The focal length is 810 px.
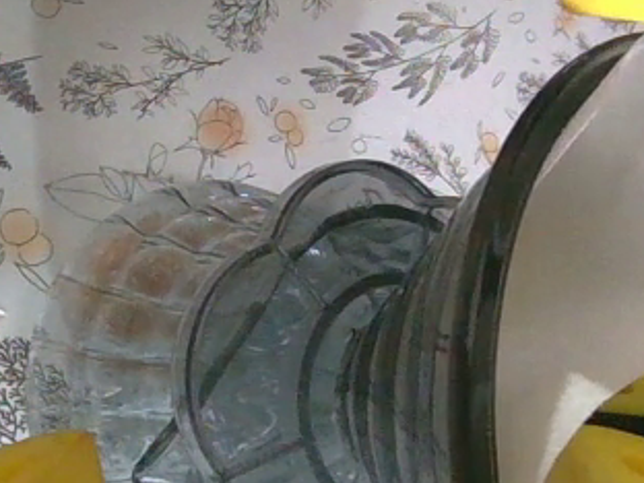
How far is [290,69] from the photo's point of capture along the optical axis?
281 mm

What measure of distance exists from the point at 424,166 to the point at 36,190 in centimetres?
14.9

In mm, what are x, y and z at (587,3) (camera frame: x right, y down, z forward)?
(62, -55, 183)

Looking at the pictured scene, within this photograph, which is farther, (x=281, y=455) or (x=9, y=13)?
(x=9, y=13)

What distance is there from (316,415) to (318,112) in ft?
0.520

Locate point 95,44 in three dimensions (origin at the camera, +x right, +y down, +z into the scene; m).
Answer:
(-0.069, -0.060, 0.240)

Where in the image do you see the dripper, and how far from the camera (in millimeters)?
(325, 397), 150 millimeters

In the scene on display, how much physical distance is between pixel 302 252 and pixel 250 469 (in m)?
0.040

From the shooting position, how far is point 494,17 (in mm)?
346

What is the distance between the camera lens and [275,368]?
148 millimetres

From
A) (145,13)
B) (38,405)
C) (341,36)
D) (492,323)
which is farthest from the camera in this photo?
(341,36)

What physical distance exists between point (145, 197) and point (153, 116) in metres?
0.026

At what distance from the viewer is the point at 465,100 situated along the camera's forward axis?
330 millimetres

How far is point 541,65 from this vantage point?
36.1 cm

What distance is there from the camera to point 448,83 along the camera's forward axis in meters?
0.326

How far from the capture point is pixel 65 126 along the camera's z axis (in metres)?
0.233

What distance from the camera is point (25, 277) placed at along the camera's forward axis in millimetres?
223

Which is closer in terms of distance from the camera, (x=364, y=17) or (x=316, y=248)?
(x=316, y=248)
